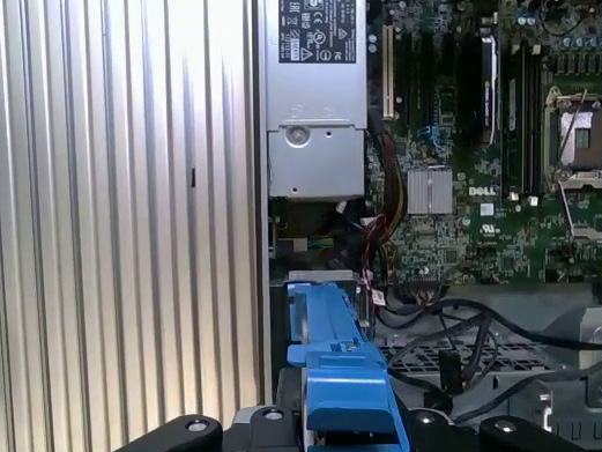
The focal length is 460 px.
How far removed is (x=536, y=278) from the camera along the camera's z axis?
1.543 ft

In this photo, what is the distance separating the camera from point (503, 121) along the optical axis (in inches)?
18.12

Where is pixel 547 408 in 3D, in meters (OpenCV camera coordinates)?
(0.176, 0.130, 0.320)

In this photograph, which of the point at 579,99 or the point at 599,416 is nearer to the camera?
the point at 599,416

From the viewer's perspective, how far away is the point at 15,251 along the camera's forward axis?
488 millimetres

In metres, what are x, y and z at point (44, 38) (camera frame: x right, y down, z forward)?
(-0.268, -0.196, 0.480)

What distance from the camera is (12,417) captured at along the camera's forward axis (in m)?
0.48

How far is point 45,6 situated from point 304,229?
36.4 centimetres

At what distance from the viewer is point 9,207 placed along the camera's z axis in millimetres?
488

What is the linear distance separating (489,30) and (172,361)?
0.44 metres

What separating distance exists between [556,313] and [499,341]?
0.07 meters

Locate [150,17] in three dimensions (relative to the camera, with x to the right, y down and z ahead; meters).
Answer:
(-0.156, -0.215, 0.479)

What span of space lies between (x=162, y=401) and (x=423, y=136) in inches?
15.44

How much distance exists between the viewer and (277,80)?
30.9 cm

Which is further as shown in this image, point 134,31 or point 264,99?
point 134,31

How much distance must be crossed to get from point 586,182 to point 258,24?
358mm

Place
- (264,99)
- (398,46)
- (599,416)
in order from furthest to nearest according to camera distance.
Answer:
1. (398,46)
2. (599,416)
3. (264,99)

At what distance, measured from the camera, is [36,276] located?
488 mm

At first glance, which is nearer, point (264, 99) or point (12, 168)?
point (264, 99)

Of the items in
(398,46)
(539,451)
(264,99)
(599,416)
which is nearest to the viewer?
(539,451)

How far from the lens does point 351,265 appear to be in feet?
1.35

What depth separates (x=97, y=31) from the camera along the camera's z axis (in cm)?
47.3

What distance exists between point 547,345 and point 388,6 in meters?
0.36
